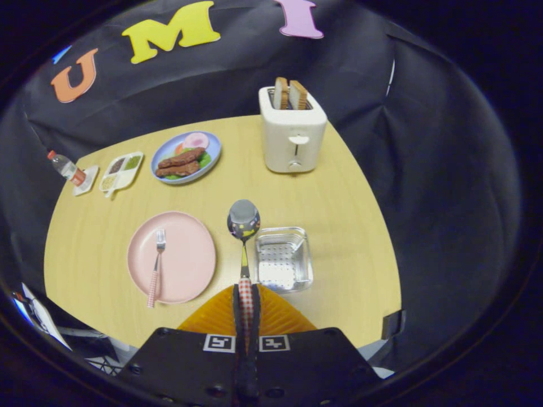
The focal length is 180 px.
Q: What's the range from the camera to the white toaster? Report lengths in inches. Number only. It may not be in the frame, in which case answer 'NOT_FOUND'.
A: 12.3
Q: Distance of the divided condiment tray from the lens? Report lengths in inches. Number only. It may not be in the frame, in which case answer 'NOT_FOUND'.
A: 15.9
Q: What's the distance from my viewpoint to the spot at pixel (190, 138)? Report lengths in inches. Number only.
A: 18.6
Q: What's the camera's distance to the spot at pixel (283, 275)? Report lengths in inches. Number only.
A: 11.2
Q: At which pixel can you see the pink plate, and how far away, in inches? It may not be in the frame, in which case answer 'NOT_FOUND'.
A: (189, 271), 11.2 inches
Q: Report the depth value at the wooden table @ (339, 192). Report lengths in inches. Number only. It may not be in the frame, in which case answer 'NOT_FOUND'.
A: 16.0
